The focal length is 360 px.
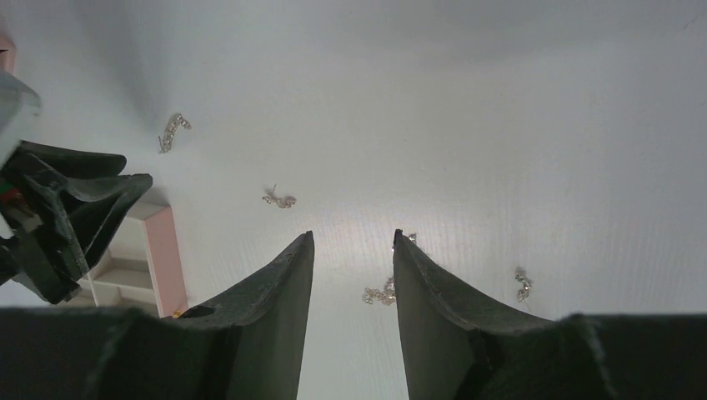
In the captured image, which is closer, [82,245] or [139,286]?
[82,245]

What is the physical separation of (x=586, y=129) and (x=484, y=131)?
5.6 cm

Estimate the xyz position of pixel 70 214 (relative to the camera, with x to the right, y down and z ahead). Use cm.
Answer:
(-16.2, 0.8, 20.2)

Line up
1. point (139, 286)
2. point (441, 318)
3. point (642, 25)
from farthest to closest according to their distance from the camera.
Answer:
point (139, 286) > point (642, 25) > point (441, 318)

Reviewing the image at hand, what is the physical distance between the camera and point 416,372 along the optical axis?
3.65 inches

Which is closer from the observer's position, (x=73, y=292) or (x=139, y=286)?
(x=73, y=292)

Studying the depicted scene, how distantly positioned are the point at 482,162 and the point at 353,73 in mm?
101

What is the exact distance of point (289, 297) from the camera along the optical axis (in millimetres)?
90

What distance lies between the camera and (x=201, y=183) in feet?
0.992

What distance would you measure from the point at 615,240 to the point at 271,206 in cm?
24.1

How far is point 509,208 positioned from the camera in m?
0.235

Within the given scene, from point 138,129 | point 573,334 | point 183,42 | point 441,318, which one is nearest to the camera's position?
point 573,334

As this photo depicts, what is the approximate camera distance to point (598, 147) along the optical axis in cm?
20.8

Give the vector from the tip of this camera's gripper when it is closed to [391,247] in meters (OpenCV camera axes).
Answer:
(0.028, 0.019, 0.122)

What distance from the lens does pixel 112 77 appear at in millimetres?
289

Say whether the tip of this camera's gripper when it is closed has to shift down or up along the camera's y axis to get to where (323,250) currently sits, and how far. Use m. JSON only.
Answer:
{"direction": "down", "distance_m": 0.024}

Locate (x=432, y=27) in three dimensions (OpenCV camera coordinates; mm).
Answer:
(44, -101, 209)

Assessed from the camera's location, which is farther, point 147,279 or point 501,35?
point 147,279

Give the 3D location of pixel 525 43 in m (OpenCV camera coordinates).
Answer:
(0.094, -0.087, 0.199)

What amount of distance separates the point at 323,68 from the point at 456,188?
119mm

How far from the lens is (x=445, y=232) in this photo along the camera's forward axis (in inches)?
10.01

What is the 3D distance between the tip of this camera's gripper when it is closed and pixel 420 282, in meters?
0.060

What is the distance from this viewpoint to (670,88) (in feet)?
0.616

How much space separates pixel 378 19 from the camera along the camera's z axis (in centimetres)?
21.6

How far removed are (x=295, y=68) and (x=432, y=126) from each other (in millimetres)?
99

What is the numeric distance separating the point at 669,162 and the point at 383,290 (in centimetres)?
20.1

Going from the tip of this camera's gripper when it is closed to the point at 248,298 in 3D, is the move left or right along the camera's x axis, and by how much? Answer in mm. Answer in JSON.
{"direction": "left", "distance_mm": 23}
